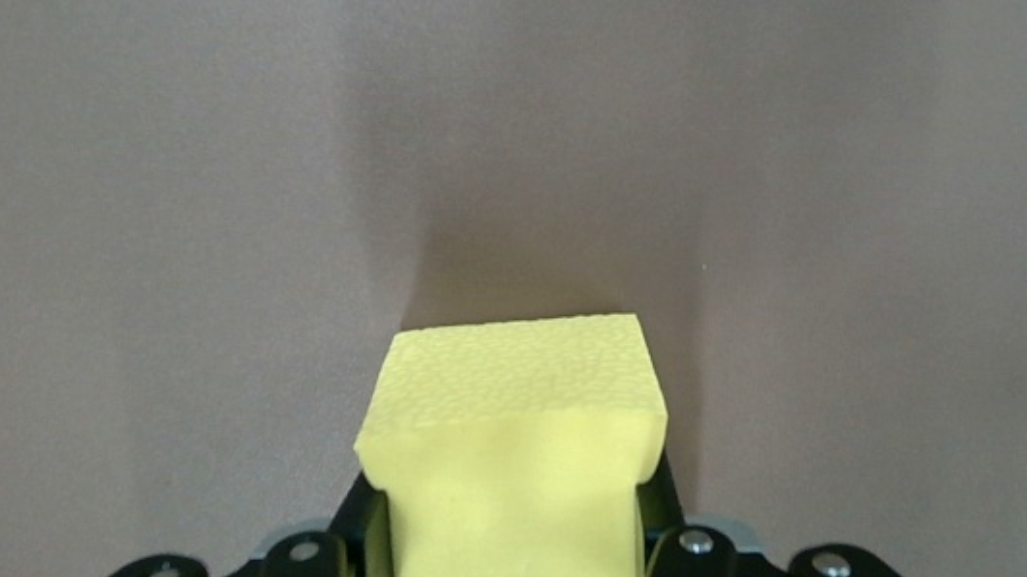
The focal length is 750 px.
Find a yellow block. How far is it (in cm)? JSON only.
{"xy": [510, 439], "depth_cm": 13.1}
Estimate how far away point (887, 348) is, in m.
0.201
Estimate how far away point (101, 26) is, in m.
0.174
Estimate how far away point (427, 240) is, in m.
0.188
